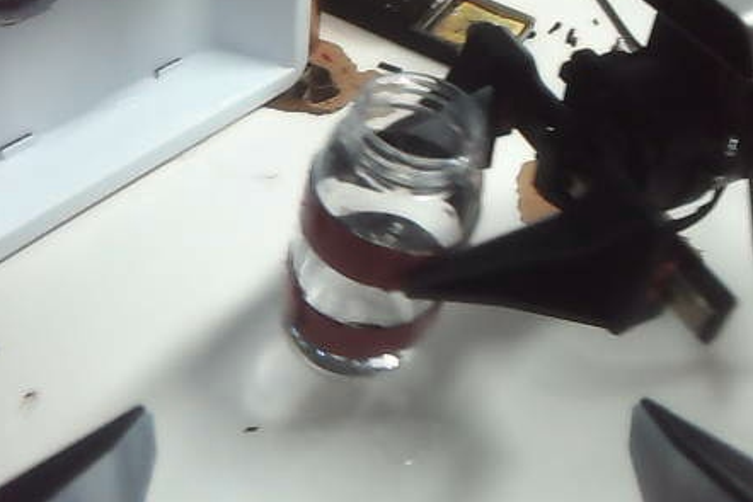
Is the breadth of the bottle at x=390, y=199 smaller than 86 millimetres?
Yes
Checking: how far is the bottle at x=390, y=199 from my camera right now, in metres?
0.232
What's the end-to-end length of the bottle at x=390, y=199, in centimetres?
11.2
